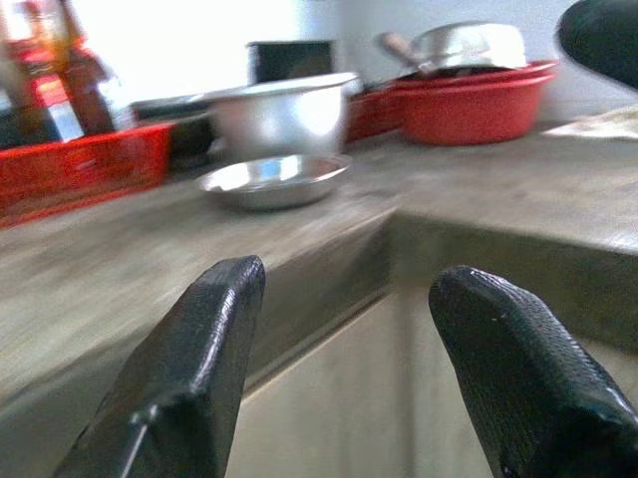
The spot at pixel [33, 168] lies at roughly 45.5cm from the camera.
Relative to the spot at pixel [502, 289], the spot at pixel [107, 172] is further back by 44.0cm.
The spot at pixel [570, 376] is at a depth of 5.9cm.
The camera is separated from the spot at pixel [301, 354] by 34.3cm.
